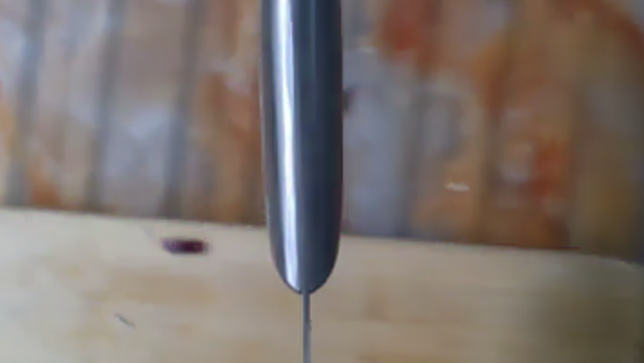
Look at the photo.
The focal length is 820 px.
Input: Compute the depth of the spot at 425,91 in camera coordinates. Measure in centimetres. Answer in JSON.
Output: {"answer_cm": 41.6}
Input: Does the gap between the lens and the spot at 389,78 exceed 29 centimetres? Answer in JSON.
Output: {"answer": true}
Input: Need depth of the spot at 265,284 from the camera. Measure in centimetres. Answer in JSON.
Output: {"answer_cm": 40.2}
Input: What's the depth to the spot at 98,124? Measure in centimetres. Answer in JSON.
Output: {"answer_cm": 42.2}
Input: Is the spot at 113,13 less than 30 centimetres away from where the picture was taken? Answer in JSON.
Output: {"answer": false}
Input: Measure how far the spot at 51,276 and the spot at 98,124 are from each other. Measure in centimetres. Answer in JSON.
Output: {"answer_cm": 8.0}
